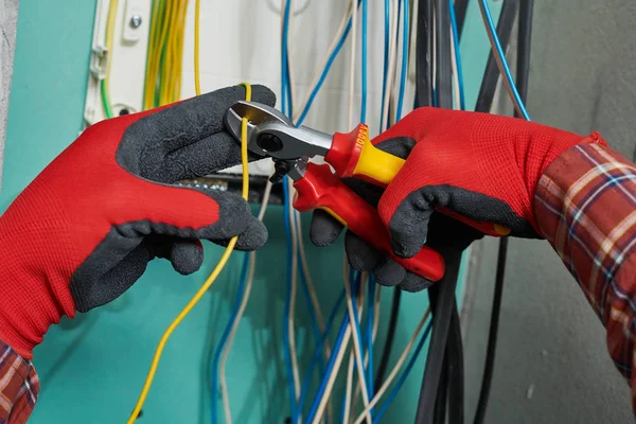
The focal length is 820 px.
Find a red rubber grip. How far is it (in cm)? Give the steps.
Pixel: (358, 218)
Endpoints: (301, 178), (441, 277)
Apparent size = sqrt((441 - 301)^2 + (277 - 178)^2) = 171 px
Actual size ≈ 12.2 cm
Distance = focal length * actual size / apparent size = 820 * 12.2 / 171 = 58.5 cm
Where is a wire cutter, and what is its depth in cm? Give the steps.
Pixel: (329, 183)
Endpoints: (233, 105), (443, 260)
Apparent size = sqrt((443 - 233)^2 + (260 - 105)^2) = 261 px
Actual size ≈ 17.6 cm
Distance = focal length * actual size / apparent size = 820 * 17.6 / 261 = 55.3 cm
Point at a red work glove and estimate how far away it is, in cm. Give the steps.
Pixel: (456, 184)
Endpoints: (320, 244), (598, 136)
Apparent size = sqrt((598 - 320)^2 + (244 - 136)^2) = 298 px
Actual size ≈ 19.5 cm
Distance = focal length * actual size / apparent size = 820 * 19.5 / 298 = 53.7 cm
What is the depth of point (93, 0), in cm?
66.3
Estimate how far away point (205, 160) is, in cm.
56.1
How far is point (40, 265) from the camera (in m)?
0.498
